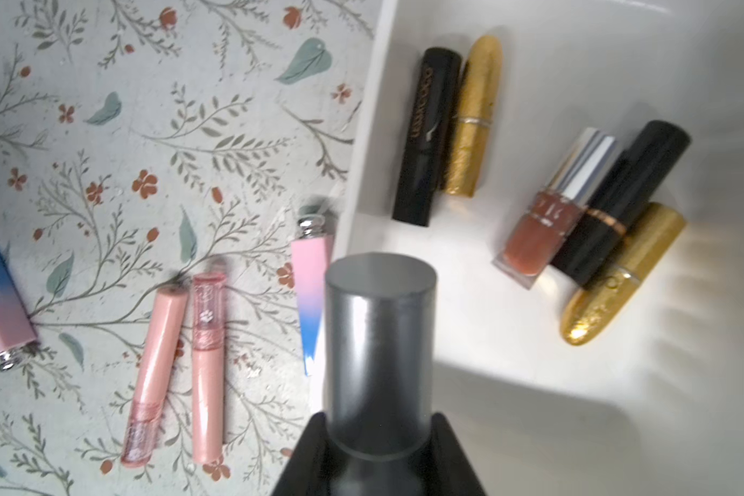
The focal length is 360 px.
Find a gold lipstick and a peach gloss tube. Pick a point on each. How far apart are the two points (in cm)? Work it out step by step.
Gold lipstick: at (594, 306), depth ~ 17.7 cm
Peach gloss tube: at (170, 297), depth ~ 21.2 cm
Difference across the image ~ 22.7 cm
Depth difference = 21.2 - 17.7 = 3.5 cm
Distance = sqrt(difference across the image**2 + depth difference**2) = sqrt(22.7**2 + 3.5**2) = 23.0 cm
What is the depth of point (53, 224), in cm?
23.5
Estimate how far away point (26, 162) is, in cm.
23.5
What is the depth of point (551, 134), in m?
0.19
